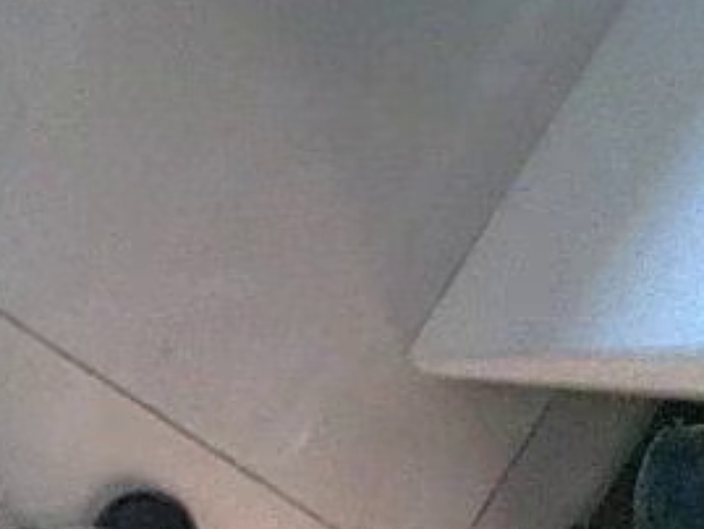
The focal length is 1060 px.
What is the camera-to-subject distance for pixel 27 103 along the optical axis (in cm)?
59.0

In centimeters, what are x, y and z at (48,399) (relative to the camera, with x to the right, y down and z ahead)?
(-17.5, 7.8, 59.5)

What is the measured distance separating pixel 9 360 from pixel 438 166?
271 millimetres

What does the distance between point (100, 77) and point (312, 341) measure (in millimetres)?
192

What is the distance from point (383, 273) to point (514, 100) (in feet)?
0.41

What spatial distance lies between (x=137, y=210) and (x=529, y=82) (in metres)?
0.24

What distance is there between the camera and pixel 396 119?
0.62 meters

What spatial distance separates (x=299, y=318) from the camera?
0.62 meters

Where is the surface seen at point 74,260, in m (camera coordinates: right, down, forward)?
(-0.158, -0.002, 0.592)

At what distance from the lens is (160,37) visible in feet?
1.96

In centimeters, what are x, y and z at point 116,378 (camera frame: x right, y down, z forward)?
(-13.7, 6.6, 60.4)

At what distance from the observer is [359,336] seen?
0.62 meters

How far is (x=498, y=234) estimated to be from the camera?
1.910 feet

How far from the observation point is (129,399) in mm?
606

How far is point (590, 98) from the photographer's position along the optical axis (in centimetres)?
55.7

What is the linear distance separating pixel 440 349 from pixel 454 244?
3.64 inches

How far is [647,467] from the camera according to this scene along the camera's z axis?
10.4cm

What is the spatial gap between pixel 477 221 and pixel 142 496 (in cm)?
25.2
